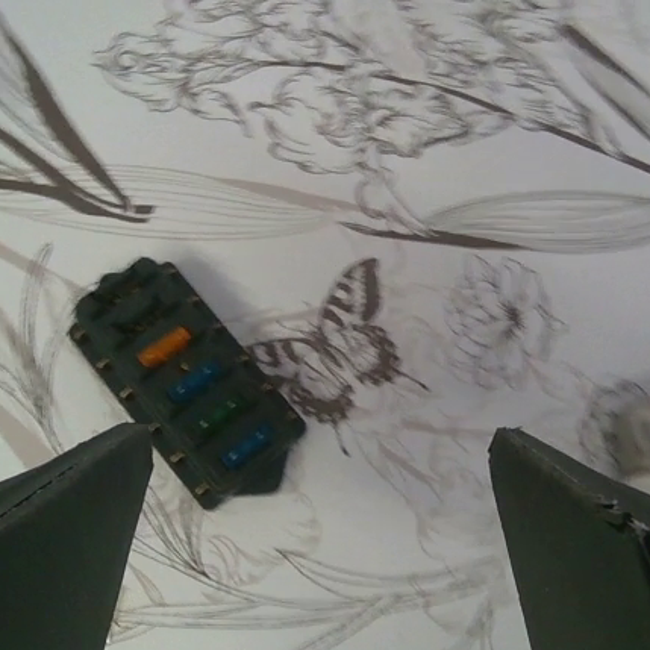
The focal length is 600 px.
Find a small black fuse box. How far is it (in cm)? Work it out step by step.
Pixel: (153, 341)
Edge pixels: (101, 279), (274, 490)
Size in the image = √((274 - 101)² + (490 - 279)²) = 273 px
Real size ≈ 10.6 cm
Depth = focal length · real size / size in the image = 600 · 10.6 / 273 = 23.3 cm
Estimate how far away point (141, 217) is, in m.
0.263
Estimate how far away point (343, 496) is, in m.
0.244
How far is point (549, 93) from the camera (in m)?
0.309
